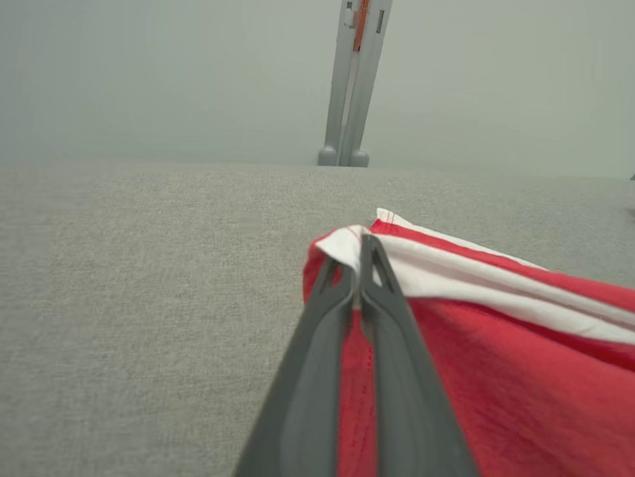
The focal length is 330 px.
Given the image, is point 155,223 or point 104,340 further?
point 155,223

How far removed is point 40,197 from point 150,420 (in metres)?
0.231

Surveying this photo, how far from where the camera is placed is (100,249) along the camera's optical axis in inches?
9.62

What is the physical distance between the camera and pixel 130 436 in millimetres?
162

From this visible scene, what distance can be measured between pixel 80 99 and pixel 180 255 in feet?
1.638

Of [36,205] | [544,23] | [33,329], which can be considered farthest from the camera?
[544,23]

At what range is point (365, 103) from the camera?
0.621m

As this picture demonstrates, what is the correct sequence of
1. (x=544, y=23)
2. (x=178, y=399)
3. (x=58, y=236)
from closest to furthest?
1. (x=178, y=399)
2. (x=58, y=236)
3. (x=544, y=23)

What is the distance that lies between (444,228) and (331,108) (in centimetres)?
42.4

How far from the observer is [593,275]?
10.77 inches

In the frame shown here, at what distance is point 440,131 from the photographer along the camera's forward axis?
0.677m

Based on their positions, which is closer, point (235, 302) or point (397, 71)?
point (235, 302)

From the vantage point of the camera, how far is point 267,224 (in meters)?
0.281

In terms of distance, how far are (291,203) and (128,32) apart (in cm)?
43.7

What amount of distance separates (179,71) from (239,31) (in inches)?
4.86

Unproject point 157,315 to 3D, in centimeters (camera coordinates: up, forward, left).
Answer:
(-4.7, 20.9, 9.9)

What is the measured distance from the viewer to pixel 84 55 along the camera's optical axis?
515mm

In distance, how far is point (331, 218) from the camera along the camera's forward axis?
29.5 centimetres

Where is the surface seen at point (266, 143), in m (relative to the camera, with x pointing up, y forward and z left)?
(0.195, 0.659, 0.101)

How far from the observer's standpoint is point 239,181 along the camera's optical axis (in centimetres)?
33.2

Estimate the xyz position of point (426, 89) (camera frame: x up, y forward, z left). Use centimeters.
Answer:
(29.7, 60.9, -21.5)

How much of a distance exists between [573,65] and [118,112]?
35.65 inches

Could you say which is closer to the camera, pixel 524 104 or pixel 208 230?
pixel 208 230
